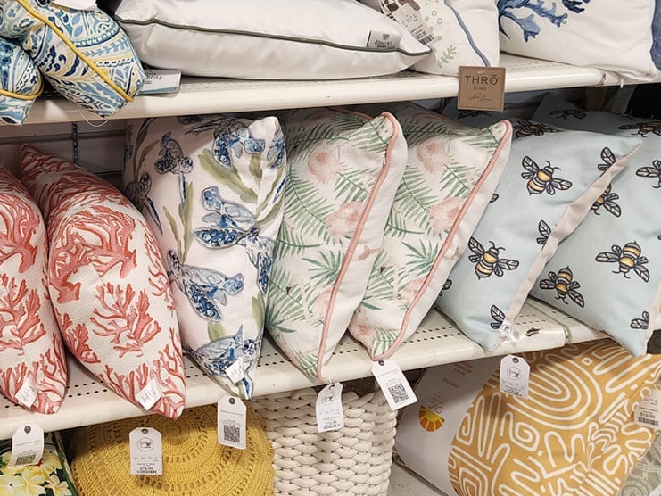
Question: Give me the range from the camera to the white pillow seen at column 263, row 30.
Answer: 1187 mm.

